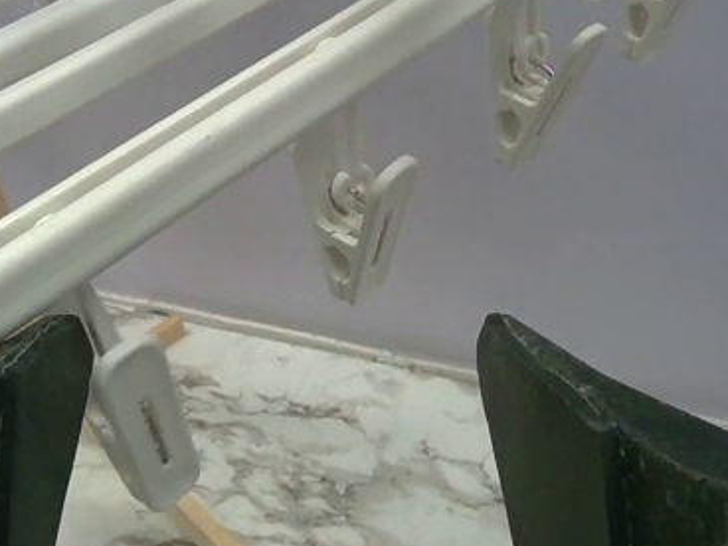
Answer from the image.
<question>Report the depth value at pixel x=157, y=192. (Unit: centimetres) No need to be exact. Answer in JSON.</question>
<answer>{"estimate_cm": 13}</answer>
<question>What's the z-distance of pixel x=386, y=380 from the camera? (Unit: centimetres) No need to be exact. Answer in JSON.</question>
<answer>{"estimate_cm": 75}</answer>
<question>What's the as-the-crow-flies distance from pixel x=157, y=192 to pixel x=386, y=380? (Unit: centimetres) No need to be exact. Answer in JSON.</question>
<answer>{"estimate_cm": 63}</answer>
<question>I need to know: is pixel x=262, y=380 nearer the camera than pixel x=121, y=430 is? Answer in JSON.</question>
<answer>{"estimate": false}</answer>
